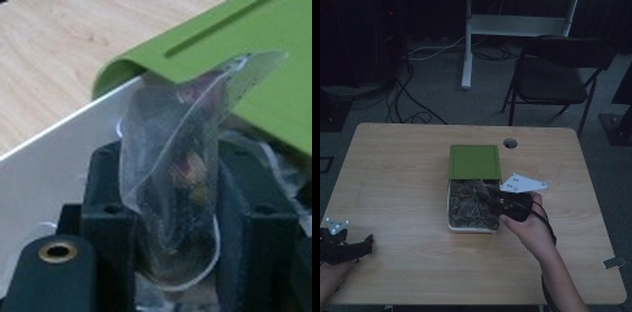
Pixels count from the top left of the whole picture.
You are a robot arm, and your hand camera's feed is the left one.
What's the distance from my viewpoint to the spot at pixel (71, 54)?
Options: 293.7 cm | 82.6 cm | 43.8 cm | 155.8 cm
43.8 cm
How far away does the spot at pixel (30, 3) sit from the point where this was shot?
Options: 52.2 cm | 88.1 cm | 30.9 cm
52.2 cm
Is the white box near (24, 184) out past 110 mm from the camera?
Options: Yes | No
Yes
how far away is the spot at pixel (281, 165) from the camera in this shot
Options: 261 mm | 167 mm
167 mm
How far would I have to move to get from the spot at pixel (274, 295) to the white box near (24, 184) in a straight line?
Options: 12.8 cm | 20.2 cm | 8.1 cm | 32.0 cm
12.8 cm
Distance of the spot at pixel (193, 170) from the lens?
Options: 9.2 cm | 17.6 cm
9.2 cm
